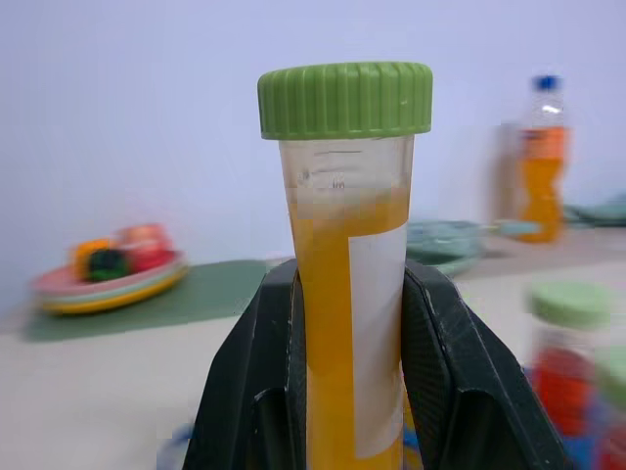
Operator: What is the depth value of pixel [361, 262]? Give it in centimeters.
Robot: 7.7
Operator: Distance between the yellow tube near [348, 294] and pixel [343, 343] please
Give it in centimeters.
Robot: 1.2
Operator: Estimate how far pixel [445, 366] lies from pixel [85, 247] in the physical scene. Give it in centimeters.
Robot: 61.9
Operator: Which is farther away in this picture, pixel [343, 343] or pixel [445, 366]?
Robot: pixel [343, 343]
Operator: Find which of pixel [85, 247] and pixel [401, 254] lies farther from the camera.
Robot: pixel [85, 247]
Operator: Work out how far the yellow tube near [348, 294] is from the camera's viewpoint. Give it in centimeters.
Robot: 7.9
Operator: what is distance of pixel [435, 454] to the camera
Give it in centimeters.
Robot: 6.6
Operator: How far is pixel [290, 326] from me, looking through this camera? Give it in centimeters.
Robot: 7.0
